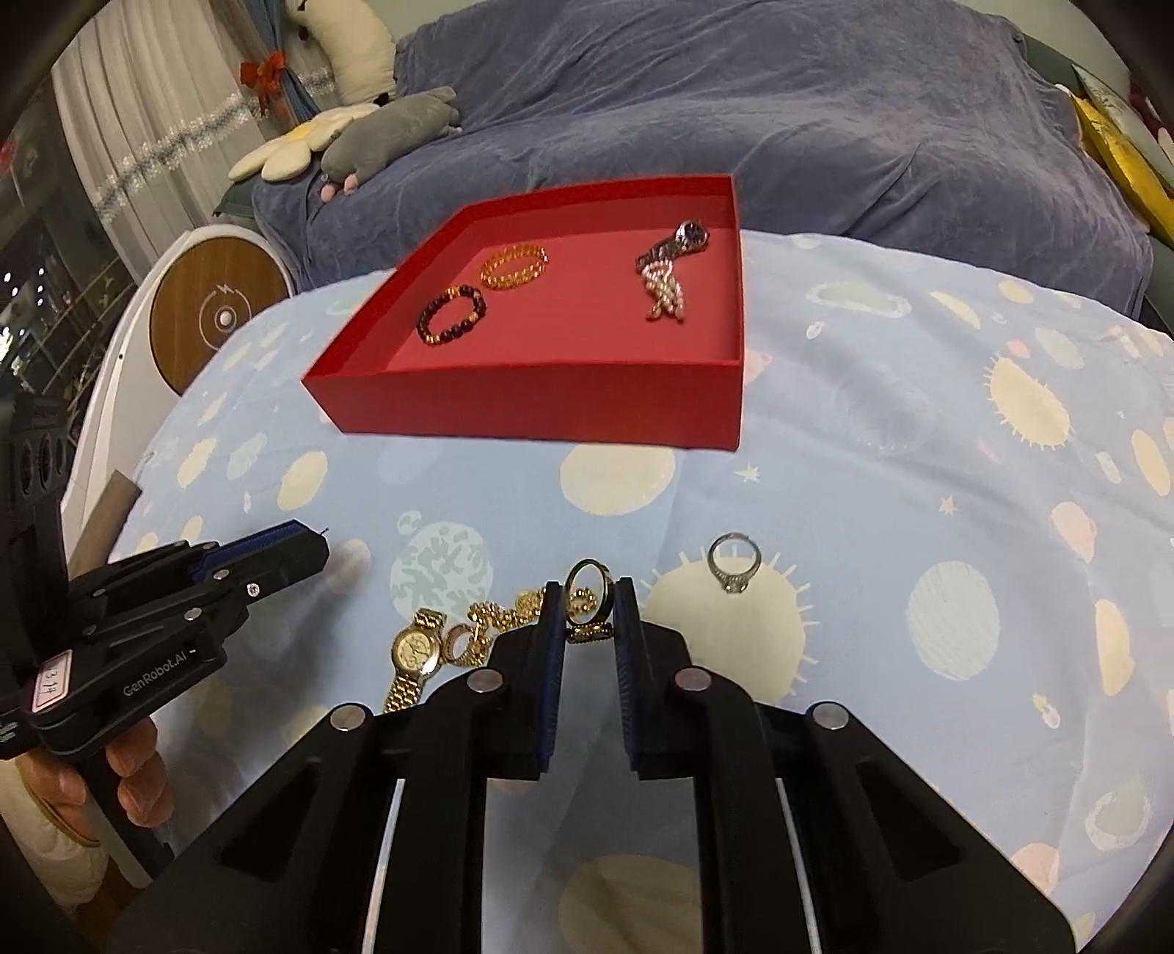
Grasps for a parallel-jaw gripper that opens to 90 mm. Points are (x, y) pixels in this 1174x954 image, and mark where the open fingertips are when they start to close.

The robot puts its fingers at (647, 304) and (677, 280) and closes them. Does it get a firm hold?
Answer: No

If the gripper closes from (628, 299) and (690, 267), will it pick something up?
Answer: Yes

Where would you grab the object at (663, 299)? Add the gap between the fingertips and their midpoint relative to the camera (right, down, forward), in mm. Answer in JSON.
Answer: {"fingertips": [[632, 296], [693, 288]], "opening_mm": 41, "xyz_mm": [48, -118, 269]}

